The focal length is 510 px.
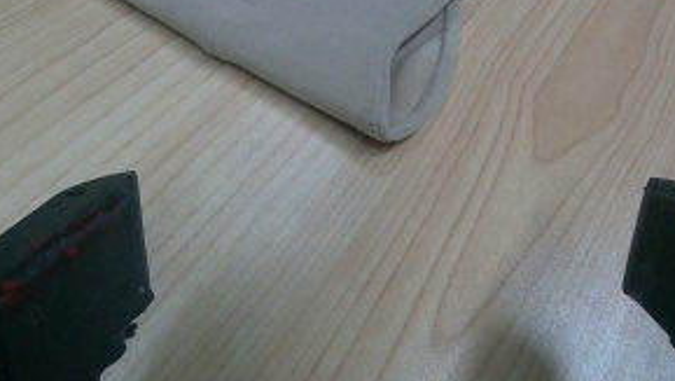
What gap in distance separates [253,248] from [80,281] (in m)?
0.05

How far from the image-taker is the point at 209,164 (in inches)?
5.09

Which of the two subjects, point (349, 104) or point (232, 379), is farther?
point (349, 104)

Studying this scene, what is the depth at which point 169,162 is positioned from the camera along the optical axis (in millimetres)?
129

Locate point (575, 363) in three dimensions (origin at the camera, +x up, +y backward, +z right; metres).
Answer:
(-0.037, -0.108, 0.051)

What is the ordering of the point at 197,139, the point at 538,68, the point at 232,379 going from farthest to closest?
1. the point at 538,68
2. the point at 197,139
3. the point at 232,379

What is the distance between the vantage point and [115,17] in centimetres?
15.6

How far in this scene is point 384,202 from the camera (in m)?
0.13

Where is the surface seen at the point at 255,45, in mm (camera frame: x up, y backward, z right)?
(43, -149, -24)

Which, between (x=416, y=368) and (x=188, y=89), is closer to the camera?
(x=416, y=368)

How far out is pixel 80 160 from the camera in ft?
0.42

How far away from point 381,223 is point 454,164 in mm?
27

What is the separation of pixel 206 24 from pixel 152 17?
1.9 centimetres

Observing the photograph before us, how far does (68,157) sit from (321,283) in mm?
72

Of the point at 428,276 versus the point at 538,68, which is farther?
the point at 538,68

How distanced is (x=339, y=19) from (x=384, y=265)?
83 millimetres

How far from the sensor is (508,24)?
0.546 feet

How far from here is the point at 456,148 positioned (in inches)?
5.40

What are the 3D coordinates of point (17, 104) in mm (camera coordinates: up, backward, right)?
(23, -136, -86)

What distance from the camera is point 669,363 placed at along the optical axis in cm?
10.9

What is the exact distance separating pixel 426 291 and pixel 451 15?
9.5cm

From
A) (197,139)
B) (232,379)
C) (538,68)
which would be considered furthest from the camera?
(538,68)

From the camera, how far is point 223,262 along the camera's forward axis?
115 mm
